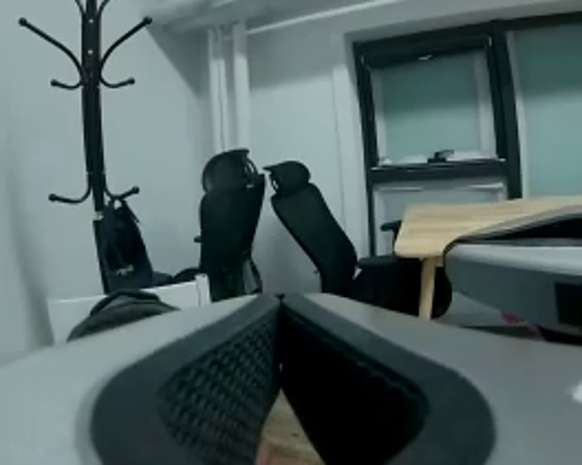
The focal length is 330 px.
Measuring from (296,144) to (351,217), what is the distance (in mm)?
582

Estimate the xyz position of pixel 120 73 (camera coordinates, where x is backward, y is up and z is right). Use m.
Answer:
(-1.619, 0.866, -0.994)

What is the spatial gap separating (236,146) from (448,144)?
1.404 meters

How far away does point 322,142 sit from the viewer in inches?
79.64

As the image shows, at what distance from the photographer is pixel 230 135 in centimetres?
206.2

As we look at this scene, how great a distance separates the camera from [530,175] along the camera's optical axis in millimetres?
1858

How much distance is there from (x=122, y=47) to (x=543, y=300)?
2125 millimetres

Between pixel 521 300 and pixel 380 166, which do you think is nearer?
pixel 521 300

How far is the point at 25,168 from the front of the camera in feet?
4.044

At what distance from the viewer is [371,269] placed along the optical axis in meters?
1.367

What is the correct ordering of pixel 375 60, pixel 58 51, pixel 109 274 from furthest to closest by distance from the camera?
pixel 375 60
pixel 58 51
pixel 109 274

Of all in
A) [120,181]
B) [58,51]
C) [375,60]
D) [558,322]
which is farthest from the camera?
[375,60]

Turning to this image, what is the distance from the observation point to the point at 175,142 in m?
2.112

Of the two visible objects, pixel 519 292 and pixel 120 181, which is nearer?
pixel 519 292

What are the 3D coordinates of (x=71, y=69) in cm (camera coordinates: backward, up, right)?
(-133.7, 75.8, -111.6)

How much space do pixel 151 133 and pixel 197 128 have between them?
474 mm

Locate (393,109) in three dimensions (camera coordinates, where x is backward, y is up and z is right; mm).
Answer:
(-2123, 819, 716)

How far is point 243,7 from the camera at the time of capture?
1.630 meters

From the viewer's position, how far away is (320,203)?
1.884 meters

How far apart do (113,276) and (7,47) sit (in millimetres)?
1154

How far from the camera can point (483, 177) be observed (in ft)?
6.554

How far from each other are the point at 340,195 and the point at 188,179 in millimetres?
1062

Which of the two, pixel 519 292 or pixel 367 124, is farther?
pixel 367 124
